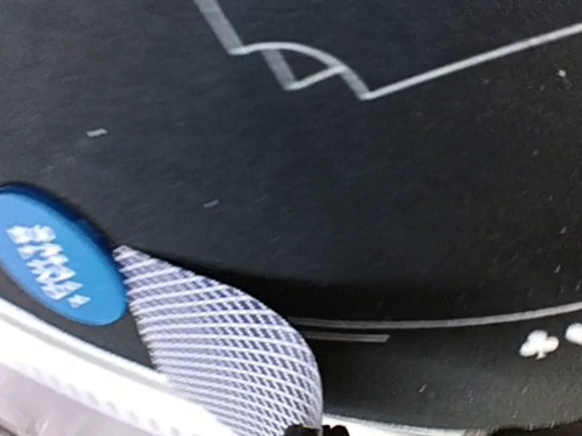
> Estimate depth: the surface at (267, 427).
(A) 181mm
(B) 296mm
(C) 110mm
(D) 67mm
C
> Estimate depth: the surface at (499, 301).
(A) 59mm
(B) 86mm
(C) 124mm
B
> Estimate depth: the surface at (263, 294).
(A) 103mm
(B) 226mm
A
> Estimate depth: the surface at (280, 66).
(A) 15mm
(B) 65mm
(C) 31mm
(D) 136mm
B
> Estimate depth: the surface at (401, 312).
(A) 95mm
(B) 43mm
A
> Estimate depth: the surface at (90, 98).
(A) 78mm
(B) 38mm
A
